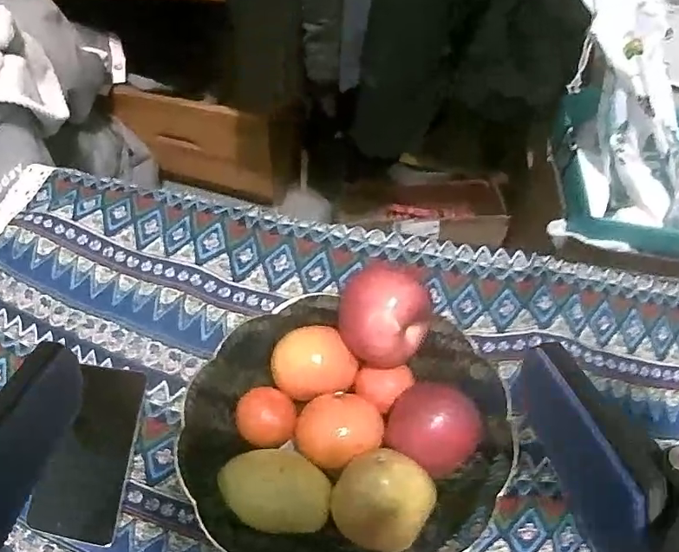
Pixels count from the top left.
Depth of the dark bowl located at x=193, y=475 from the viewer, in m?
=> The dark bowl located at x=193, y=475 sits about 0.347 metres away.
Looking at this photo, is the point at x=603, y=357 or the point at x=603, y=126 farther from where the picture was taken?
=> The point at x=603, y=126.
distance from camera to the point at x=507, y=304, in m?
=> Maybe 0.479 metres.
Figure out the depth difference between the point at x=13, y=110 and the closer point at x=43, y=358
Use m.
=> The point at x=13, y=110 sits 0.393 metres further back.
Which one is closer up, the point at x=228, y=315 or the point at x=338, y=355?
=> Should be the point at x=338, y=355.
How distant is the dark bowl located at x=193, y=475 from the point at x=603, y=126, in m?
=> Close to 0.615 metres.
Give an estimate of the distance between the point at x=13, y=110 and the point at x=43, y=358. Use m.
=> Looks like 0.532 metres.
